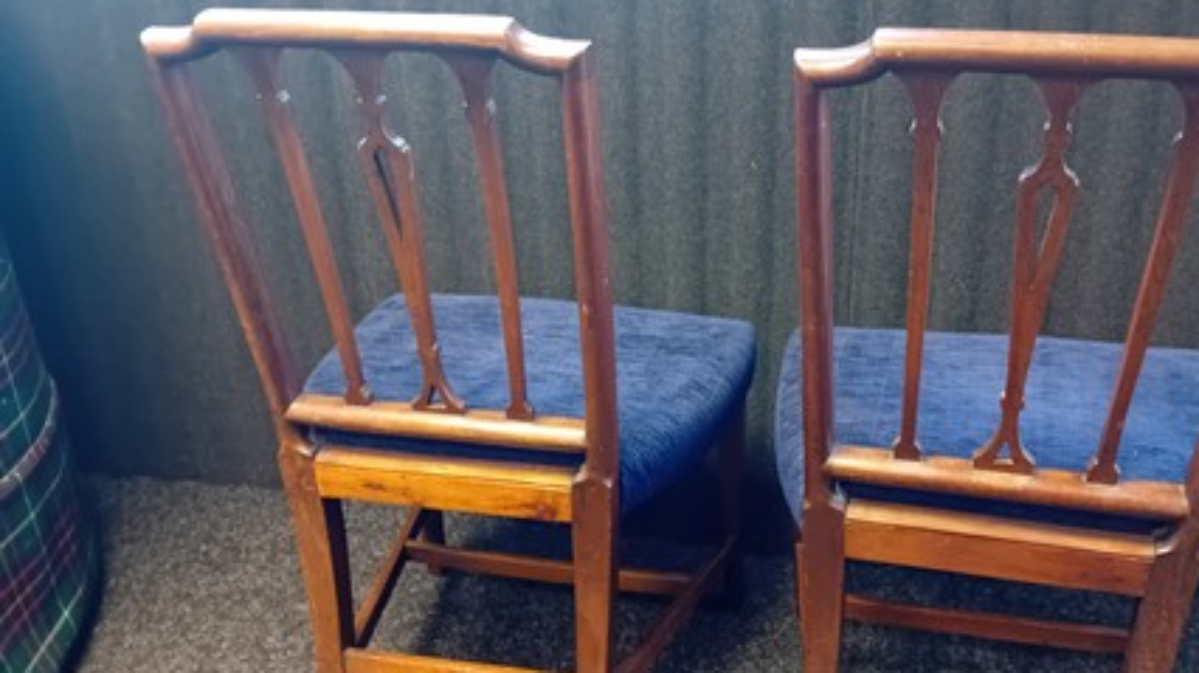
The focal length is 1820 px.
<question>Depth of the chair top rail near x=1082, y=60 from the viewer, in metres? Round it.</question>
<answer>1.54 metres.</answer>
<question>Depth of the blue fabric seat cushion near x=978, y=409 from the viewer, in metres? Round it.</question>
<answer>1.91 metres.</answer>
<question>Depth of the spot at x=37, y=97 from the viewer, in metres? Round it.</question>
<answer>2.52 metres.</answer>
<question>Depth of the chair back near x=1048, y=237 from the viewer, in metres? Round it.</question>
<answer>1.64 metres.</answer>
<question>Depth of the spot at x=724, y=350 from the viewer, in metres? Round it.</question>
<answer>2.15 metres.</answer>
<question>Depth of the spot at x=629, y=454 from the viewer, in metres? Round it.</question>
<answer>1.96 metres.</answer>
